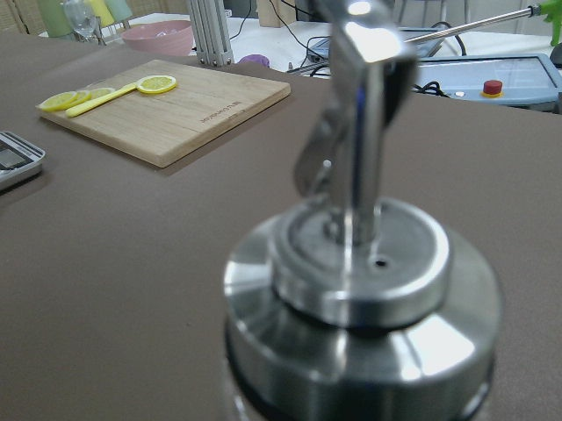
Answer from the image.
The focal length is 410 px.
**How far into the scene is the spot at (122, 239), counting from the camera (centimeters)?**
36.7cm.

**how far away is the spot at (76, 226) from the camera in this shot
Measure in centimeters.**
Roughly 39.1cm from the viewpoint.

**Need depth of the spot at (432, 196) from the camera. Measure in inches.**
Around 14.4in.

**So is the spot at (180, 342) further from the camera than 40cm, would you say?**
No

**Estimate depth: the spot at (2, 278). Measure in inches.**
That's 13.5in.

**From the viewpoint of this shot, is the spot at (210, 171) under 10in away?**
No

